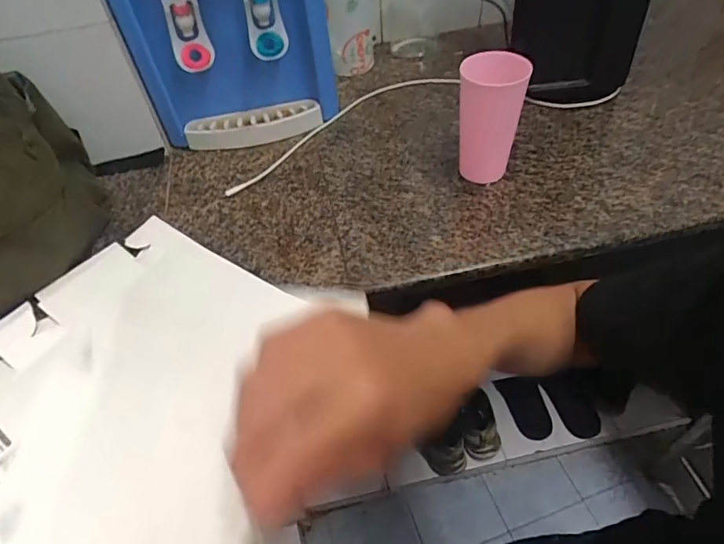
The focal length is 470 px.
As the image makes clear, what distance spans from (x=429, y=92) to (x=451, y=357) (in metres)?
0.664

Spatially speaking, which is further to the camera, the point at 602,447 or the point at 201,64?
the point at 602,447

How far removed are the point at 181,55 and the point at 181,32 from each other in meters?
0.030

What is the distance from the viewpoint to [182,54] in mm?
632

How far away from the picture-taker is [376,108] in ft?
2.589

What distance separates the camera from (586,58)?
0.723m

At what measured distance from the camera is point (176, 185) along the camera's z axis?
68.8 cm

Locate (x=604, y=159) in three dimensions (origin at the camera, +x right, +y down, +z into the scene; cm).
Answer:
(33.9, -15.8, 66.1)

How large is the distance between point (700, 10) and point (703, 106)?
0.498 meters

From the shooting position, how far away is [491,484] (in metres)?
1.170

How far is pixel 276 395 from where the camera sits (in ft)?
0.726

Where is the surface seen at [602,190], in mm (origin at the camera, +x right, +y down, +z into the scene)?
(314, -106, 617)

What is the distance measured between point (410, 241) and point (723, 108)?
0.563 meters

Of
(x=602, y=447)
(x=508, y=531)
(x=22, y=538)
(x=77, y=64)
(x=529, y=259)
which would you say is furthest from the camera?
(x=602, y=447)

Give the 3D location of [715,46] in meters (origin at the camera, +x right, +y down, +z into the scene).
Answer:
(0.667, -0.424, 0.892)

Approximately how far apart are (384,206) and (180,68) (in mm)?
339

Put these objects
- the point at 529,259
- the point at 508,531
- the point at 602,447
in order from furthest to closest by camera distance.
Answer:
1. the point at 602,447
2. the point at 508,531
3. the point at 529,259

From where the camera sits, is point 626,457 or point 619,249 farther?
point 626,457

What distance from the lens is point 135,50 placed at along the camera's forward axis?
62.4 centimetres

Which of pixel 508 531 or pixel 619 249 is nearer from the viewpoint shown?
pixel 619 249

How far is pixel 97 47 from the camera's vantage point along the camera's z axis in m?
0.608

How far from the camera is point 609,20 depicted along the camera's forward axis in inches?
26.47

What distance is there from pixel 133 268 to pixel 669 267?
656 mm
